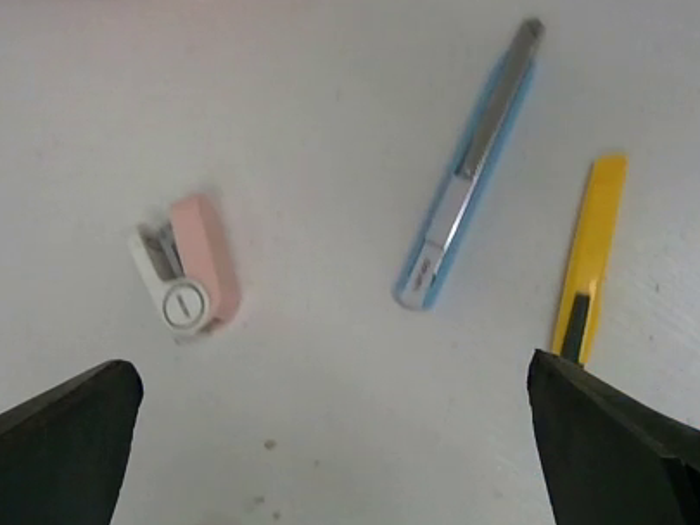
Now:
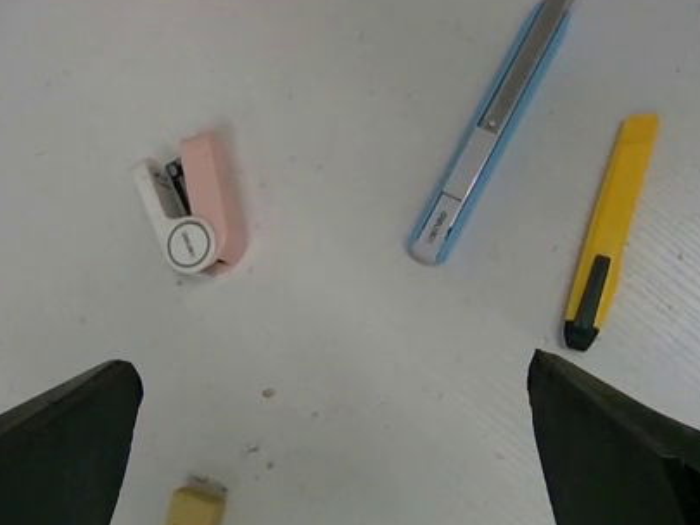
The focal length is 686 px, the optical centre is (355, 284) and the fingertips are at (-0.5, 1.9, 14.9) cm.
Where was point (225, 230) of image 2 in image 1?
[218, 289]
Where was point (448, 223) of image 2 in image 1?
[432, 270]
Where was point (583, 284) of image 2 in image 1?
[565, 321]
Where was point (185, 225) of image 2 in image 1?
[179, 287]
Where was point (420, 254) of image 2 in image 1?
[408, 302]
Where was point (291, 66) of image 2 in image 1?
[272, 126]
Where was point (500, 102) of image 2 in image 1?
[474, 150]
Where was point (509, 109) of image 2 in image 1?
[483, 156]
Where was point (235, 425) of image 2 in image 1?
[240, 478]
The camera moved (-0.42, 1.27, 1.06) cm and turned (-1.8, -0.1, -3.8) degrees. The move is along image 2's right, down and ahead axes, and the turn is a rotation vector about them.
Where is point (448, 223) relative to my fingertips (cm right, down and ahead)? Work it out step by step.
In image 1: (432, 270)
Lens distortion: small
With the camera's turn undone = (432, 270) rotated by (1.8, 0.1, 3.8) degrees = (435, 254)
Parallax in y = 254 - 223 = 31 px
Pixels from centre = 254 - 284 = -30 px
Depth = (focal length * move down - pixels from centre * move ahead) / parallax = (686 * 1.27 - (-30) * 1.06) / 31 = (871.22 - (-31.8)) / 31 = 903.02 / 31 = 29.1 cm
Right of the camera = (x - centre x) * depth / focal length = (448 - 355) * 29.1 / 686 = 3.9 cm
Down from the camera = (y - centre y) * depth / focal length = (223 - 284) * 29.1 / 686 = -2.6 cm
From the fingertips = (right, down, depth) - fingertips = (3.9, -2.6, 29.1) - (-0.5, 1.9, 14.9) = (4.4, -4.5, 14.2) cm
Would closing now pinch that exact spot? no
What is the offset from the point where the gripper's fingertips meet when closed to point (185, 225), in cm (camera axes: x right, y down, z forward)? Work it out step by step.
In image 1: (179, 287)
Lens distortion: small
With the camera's turn undone = (179, 287) rotated by (1.8, 0.1, 3.8) degrees = (181, 254)
Parallax in y = 254 - 225 = 29 px
Pixels from centre = 254 - 284 = -30 px
Depth = (focal length * move down - pixels from centre * move ahead) / parallax = (686 * 1.27 - (-30) * 1.06) / 29 = (871.22 - (-31.8)) / 29 = 903.02 / 29 = 31.1 cm
Right of the camera = (x - centre x) * depth / focal length = (185 - 355) * 31.1 / 686 = -7.7 cm
Down from the camera = (y - centre y) * depth / focal length = (225 - 284) * 31.1 / 686 = -2.7 cm
From the fingertips = (right, down, depth) - fingertips = (-7.7, -2.7, 31.1) - (-0.5, 1.9, 14.9) = (-7.2, -4.6, 16.2) cm
Would closing now pinch that exact spot? no
